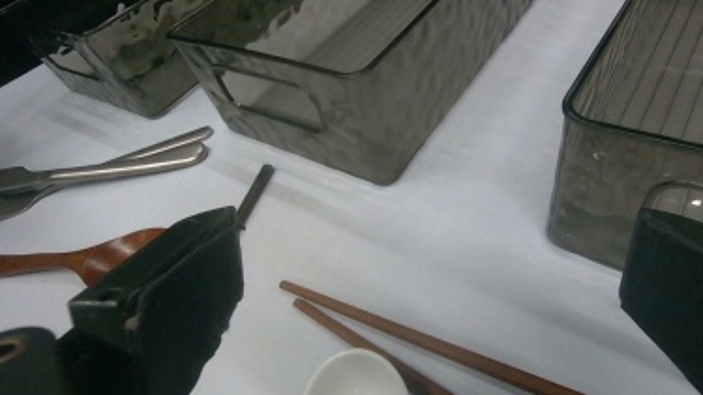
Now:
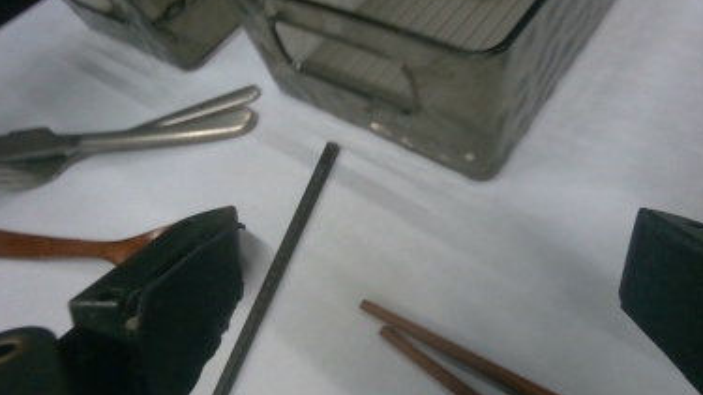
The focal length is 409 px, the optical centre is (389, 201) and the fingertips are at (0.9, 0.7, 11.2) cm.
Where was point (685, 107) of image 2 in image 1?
[542, 122]
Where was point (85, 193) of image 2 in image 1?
[52, 219]
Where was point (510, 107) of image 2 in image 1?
[394, 121]
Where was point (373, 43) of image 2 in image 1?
[286, 76]
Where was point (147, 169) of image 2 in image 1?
[110, 196]
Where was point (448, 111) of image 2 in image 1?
[346, 126]
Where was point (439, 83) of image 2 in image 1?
[334, 103]
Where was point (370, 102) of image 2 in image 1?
[293, 127]
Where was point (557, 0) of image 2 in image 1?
[421, 40]
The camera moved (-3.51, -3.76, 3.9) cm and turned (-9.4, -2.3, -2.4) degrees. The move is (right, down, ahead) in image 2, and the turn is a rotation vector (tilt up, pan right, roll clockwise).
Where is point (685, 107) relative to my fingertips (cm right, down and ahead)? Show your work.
In image 1: (542, 122)
Lens distortion: small
Without the rotation = (542, 122) rotated by (9.4, 2.3, 2.4) degrees = (574, 55)
Parallax in x = 574 - 685 = -111 px
Pixels from centre = 574 - 389 = 185 px
Depth = (focal length * move right - pixels from centre * move ahead) / parallax = (409 * (-3.51) - 185 * 3.9) / (-111) = (-1435.59 - 721.5) / (-111) = -2157.09 / (-111) = 19.4 cm
Right of the camera ≈ 14.2 cm
Down from the camera ≈ -4.5 cm
Offset = (right, down, depth) - fingertips = (14.2, -4.5, 19.4) - (0.9, 0.7, 11.2) = (13.3, -5.2, 8.2) cm
Between the fingers? no
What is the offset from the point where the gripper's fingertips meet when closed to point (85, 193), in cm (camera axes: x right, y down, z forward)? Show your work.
In image 1: (52, 219)
Lens distortion: small
Without the rotation = (52, 219) rotated by (9.4, 2.3, 2.4) degrees = (77, 139)
Parallax in y = 139 - 193 = -54 px
Pixels from centre = 139 - 201 = -62 px
Depth = (focal length * move down - pixels from centre * move ahead) / parallax = (409 * (-3.76) - (-62) * 3.9) / (-54) = (-1537.84 - (-241.8)) / (-54) = -1296.04 / (-54) = 24.0 cm
Right of the camera ≈ -18.0 cm
Down from the camera ≈ -0.5 cm
Offset = (right, down, depth) - fingertips = (-18.0, -0.5, 24.0) - (0.9, 0.7, 11.2) = (-18.9, -1.2, 12.8) cm
Between the fingers? no
